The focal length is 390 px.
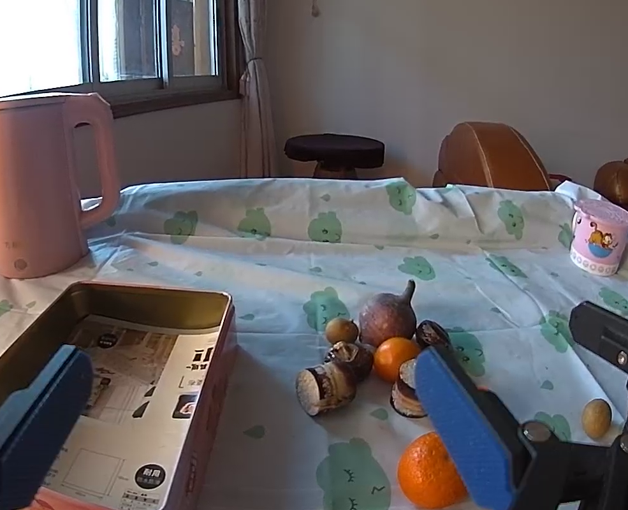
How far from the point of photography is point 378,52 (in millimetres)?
2293

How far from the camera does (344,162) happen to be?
2.124 m

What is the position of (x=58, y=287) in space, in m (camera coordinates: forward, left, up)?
(0.362, 0.279, -0.040)

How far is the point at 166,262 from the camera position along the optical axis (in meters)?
0.430

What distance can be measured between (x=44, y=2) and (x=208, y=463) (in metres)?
1.550

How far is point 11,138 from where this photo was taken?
1.033 ft

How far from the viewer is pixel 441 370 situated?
0.101m

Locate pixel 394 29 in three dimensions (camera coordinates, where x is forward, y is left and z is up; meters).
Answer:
(2.196, -0.578, 1.443)

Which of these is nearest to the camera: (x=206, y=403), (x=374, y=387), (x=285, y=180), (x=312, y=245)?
(x=206, y=403)

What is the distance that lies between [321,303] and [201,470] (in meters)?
0.212

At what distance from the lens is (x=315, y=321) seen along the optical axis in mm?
349

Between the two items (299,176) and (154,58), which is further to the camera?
(299,176)

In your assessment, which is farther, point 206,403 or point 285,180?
point 285,180

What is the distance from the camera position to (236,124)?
7.608ft

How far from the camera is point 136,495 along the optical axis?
0.173 meters

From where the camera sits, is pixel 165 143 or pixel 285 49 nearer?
pixel 165 143

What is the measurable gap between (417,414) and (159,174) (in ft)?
5.567

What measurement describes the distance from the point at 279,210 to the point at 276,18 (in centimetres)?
240.1

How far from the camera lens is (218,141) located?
214.7 centimetres

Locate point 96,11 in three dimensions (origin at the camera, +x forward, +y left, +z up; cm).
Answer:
(113.7, 82.2, 97.0)

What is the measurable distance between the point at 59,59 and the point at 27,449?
1.558 metres

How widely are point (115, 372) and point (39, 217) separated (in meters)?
0.234

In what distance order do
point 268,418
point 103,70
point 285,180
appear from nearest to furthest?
point 268,418, point 285,180, point 103,70
